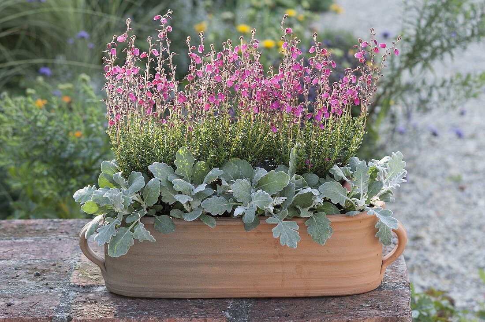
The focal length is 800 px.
I'm wondering how far the planter rim at pixel x=238, y=221 is from the planter handle at pixel x=396, y=249. 25.4 centimeters
Straight-line distance, the green leaf at pixel x=285, y=229 to the terracotta planter at pixel x=248, y=261? 8.4 centimeters
distance from camera to the planter handle at pixel x=396, y=249? 122.3 centimeters
